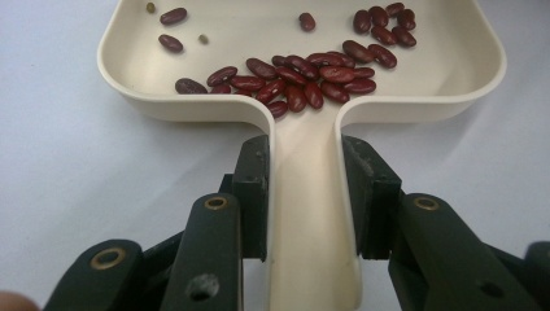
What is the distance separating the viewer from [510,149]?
13.5cm

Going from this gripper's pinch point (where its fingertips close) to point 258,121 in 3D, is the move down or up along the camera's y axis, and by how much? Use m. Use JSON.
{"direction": "up", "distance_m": 0.020}

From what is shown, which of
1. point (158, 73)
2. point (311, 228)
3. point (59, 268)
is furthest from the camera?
point (158, 73)

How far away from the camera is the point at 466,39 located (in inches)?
4.81

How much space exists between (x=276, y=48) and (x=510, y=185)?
126 millimetres

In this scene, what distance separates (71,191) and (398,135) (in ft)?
0.494

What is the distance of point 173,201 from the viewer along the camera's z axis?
12.2cm

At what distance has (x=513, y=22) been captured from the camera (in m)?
0.164

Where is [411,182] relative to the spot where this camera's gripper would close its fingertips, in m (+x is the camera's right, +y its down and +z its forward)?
(0.053, 0.005, 0.014)

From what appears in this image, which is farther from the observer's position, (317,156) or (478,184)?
(478,184)

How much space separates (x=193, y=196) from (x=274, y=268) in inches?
2.18

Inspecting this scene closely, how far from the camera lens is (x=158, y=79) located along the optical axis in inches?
5.13

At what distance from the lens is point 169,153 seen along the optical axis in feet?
0.426

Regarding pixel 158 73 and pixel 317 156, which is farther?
pixel 158 73

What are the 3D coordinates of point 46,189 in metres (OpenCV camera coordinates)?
(-0.099, 0.015, 0.120)

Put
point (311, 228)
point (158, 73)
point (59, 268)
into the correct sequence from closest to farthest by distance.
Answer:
1. point (311, 228)
2. point (59, 268)
3. point (158, 73)

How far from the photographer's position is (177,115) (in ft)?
0.341

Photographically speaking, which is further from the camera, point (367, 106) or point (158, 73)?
point (158, 73)

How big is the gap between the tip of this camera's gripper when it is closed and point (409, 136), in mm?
62

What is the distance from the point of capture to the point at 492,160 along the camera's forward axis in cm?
13.3

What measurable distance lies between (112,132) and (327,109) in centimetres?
9.9

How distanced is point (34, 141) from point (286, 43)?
0.413 feet

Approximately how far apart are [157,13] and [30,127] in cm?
8.5

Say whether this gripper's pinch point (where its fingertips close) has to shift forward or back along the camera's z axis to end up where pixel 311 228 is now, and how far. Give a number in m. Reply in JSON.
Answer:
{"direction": "back", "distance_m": 0.024}

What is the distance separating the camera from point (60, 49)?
0.149 metres

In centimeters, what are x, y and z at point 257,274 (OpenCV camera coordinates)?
(-0.6, 4.1, 9.8)

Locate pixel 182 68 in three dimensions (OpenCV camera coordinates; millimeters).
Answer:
(-44, -42, 134)
